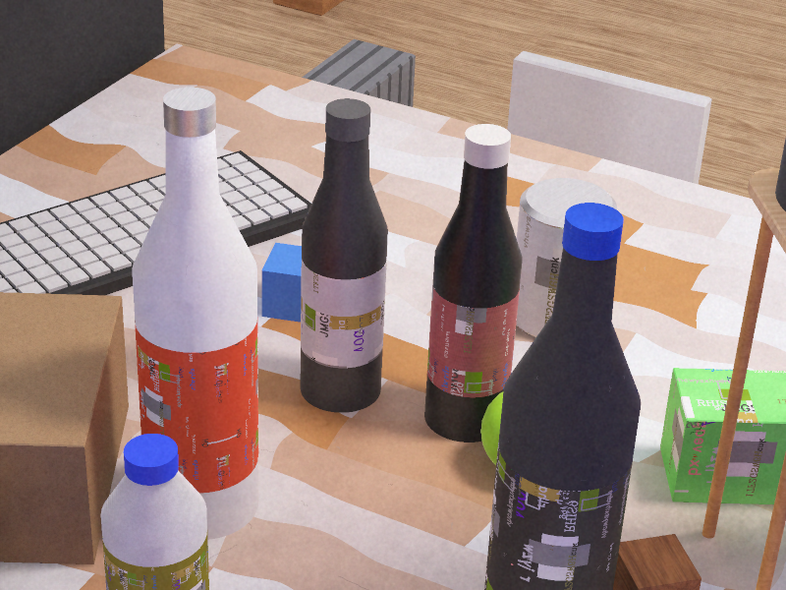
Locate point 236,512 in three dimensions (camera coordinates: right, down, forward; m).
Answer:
(-0.102, 0.142, 1.067)

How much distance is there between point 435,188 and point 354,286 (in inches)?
14.15

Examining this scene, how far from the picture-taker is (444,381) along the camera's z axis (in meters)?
1.14

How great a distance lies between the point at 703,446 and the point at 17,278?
554 mm

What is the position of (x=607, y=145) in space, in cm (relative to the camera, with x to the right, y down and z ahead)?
(34.7, -24.2, 263.6)

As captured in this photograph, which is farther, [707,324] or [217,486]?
[707,324]

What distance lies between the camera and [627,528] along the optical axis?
109.3cm

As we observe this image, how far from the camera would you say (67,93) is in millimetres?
1597

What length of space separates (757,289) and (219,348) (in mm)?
326

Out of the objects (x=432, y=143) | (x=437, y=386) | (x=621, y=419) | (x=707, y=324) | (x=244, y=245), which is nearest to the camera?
(x=621, y=419)

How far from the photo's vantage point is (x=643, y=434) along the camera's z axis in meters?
1.18

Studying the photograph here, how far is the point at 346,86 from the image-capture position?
9.386 feet

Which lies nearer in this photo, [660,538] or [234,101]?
[660,538]

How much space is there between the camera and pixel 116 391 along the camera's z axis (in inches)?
43.99

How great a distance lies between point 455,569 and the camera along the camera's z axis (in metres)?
1.05

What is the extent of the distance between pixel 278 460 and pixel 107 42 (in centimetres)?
65.0

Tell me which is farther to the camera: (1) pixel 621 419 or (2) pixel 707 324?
(2) pixel 707 324

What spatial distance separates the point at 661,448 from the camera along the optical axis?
116.0 centimetres

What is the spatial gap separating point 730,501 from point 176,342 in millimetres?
402

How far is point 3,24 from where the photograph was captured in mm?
1477

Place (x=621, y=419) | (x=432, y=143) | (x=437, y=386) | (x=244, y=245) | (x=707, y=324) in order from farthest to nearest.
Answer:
(x=432, y=143) > (x=707, y=324) > (x=437, y=386) > (x=244, y=245) > (x=621, y=419)

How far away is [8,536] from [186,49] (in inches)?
30.69

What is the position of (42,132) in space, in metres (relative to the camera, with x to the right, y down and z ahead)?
(-0.328, -0.152, 1.530)
